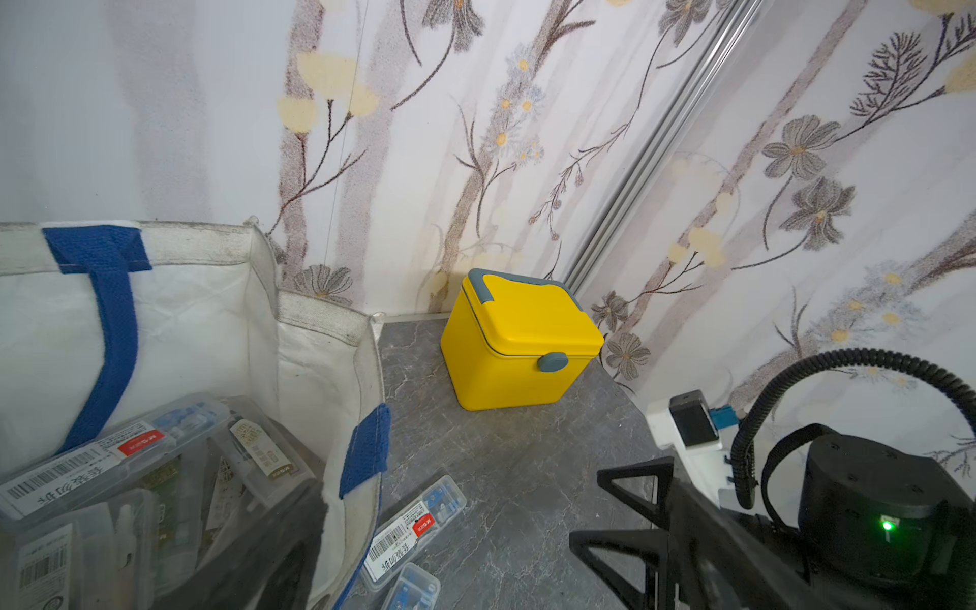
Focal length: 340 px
Question: From the middle of the image, which direction, right or left, should a sideways sweep go so that it reaches the border having never met the canvas bag at x=232, y=335?
Answer: right

Question: Would cropping away the left half of this picture keep the part of the canvas bag at x=232, y=335 in view?
Answer: no

